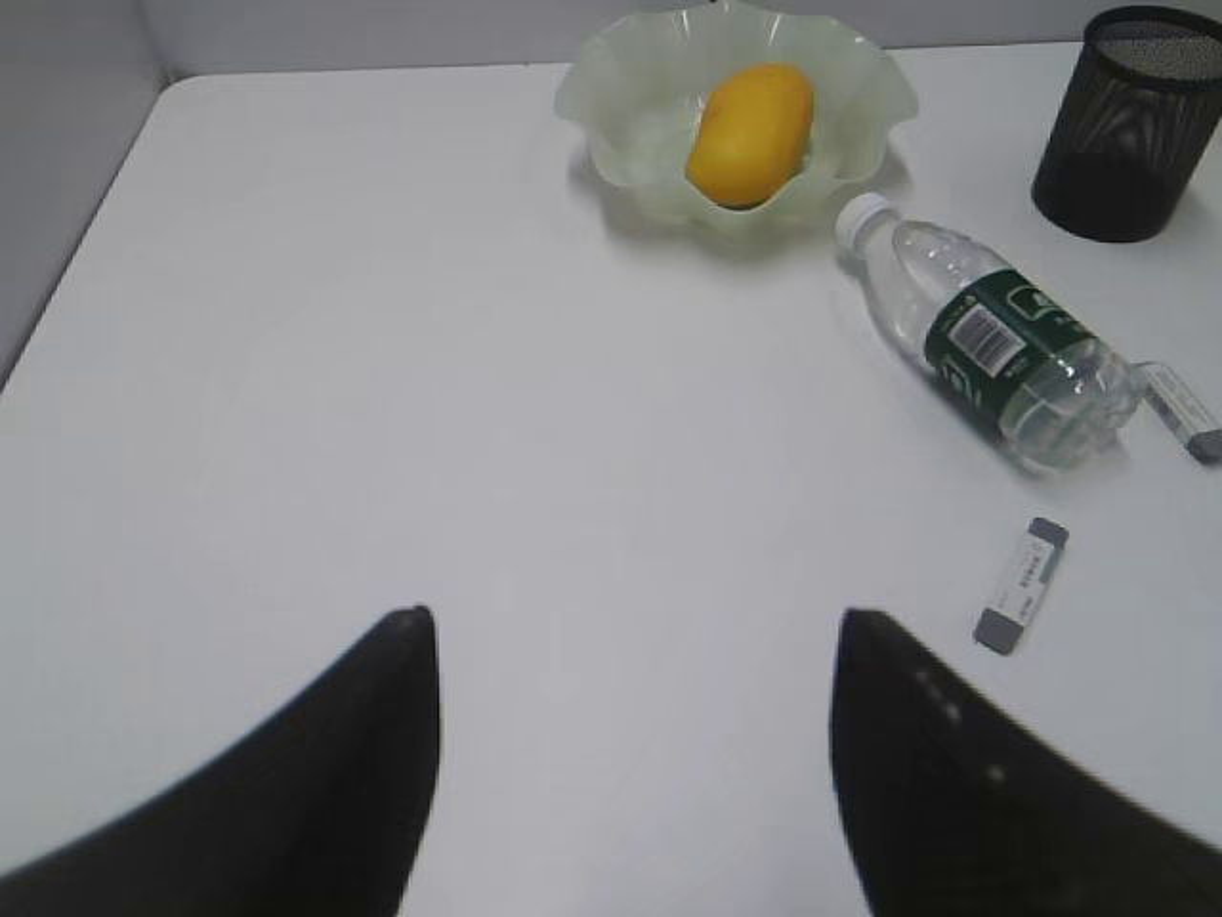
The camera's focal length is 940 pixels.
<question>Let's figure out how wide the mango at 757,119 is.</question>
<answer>About 0.065 meters</answer>
